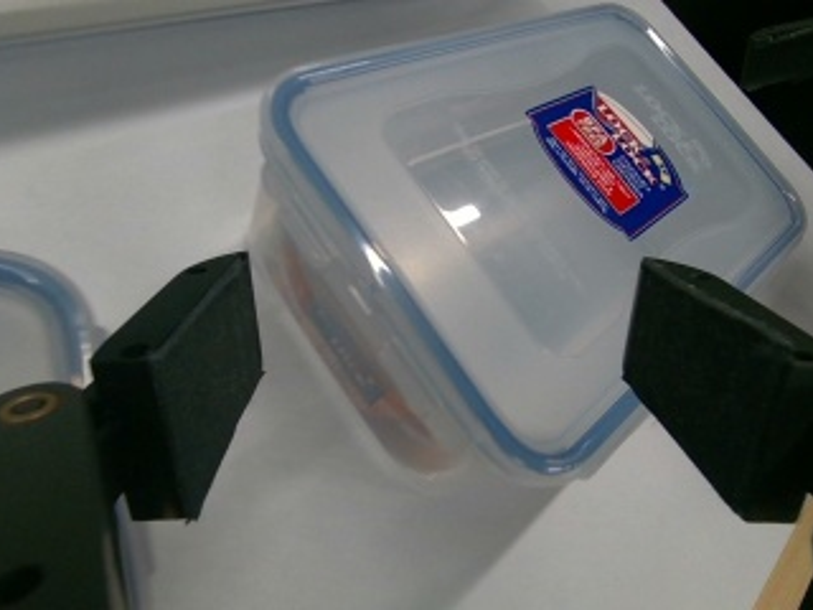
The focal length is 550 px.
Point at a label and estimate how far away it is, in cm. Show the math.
Location: (608, 158)
Edges: (562, 98), (657, 219)
Apparent size = √((657 - 562)² + (219 - 98)²) = 154 px
Actual size ≈ 5.1 cm
Distance from the camera = focal length · actual size / apparent size = 550 · 5.1 / 154 = 18.2 cm
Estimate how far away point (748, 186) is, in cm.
21.0
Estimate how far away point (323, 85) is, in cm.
14.8
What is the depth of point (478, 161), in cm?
15.3
